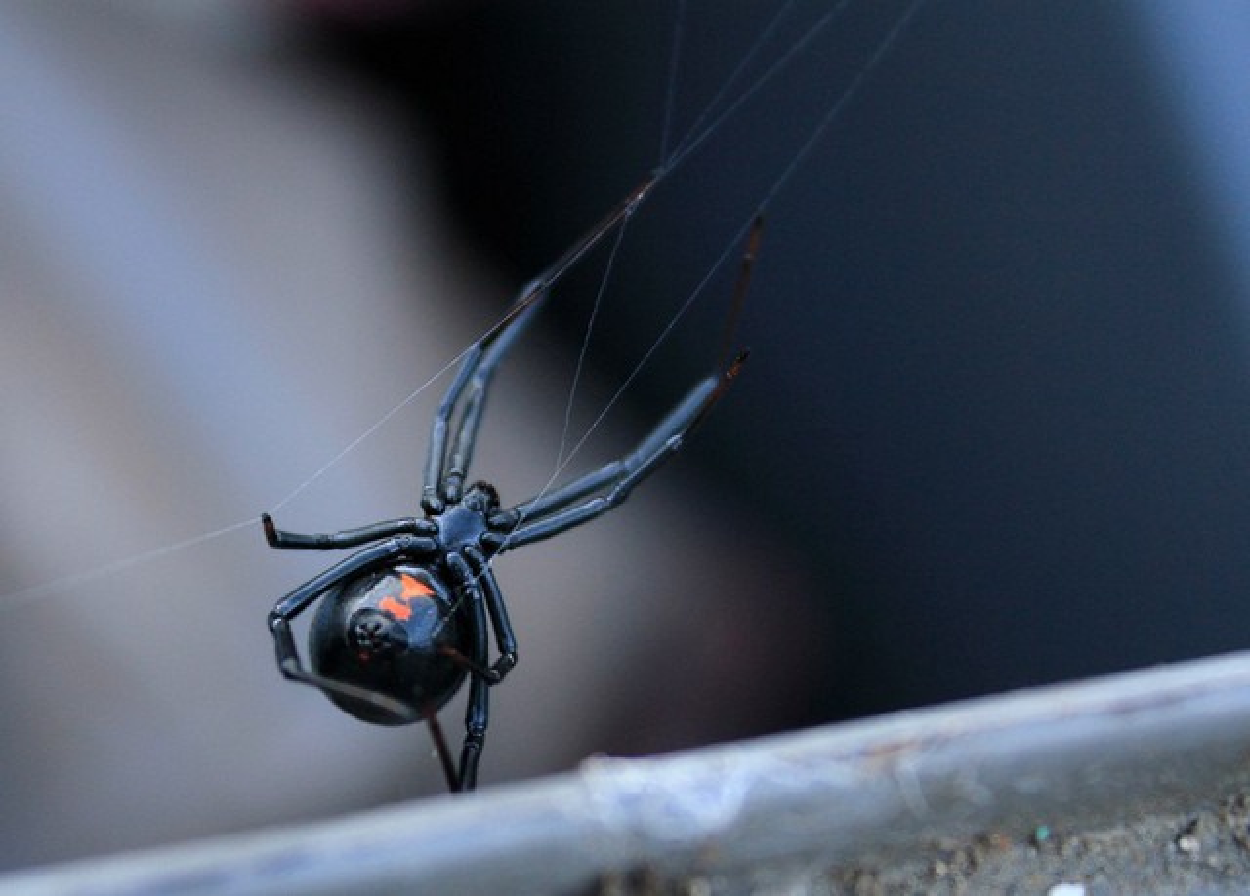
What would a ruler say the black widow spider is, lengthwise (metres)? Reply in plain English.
close to 0.037 m

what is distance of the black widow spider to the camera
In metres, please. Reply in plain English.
That's 0.108 m.

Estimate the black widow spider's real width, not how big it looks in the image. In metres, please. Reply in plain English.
Approximately 0.016 m.

